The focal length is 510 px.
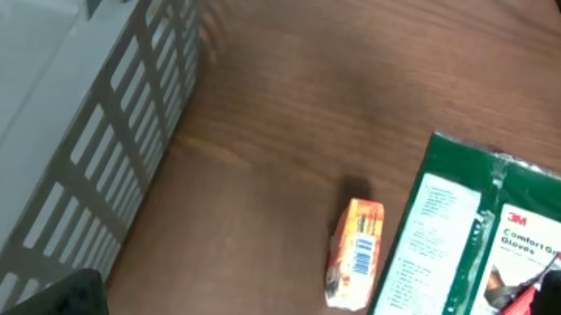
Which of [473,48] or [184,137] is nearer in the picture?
[184,137]

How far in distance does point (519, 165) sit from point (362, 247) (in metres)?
0.17

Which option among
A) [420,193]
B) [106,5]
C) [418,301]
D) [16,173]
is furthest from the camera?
[420,193]

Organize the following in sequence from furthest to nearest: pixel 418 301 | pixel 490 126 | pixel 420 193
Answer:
pixel 490 126 → pixel 420 193 → pixel 418 301

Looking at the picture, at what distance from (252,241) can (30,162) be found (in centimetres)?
27.6

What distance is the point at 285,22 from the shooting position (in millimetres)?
489

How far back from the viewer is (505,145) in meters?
0.46

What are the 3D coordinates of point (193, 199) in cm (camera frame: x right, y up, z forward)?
(-7.1, -3.4, 42.5)

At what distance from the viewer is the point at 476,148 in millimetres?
443

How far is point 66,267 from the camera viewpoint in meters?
0.26

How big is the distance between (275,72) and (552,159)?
27.0 centimetres

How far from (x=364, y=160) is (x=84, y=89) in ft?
1.02

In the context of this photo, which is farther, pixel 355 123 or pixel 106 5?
pixel 355 123

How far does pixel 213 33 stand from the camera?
480 mm

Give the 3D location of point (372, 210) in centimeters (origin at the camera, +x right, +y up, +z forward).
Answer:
(6.9, -3.9, 37.7)

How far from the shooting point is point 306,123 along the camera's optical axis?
0.45 metres

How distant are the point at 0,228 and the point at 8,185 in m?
0.01

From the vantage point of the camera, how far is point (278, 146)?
44.4cm

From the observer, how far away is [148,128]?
1.035 ft

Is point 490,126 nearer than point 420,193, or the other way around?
point 420,193

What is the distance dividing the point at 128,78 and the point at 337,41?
28.9 centimetres

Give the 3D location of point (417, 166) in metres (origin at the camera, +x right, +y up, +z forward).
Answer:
(0.122, -0.008, 0.444)

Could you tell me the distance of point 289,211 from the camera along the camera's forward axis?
16.74 inches
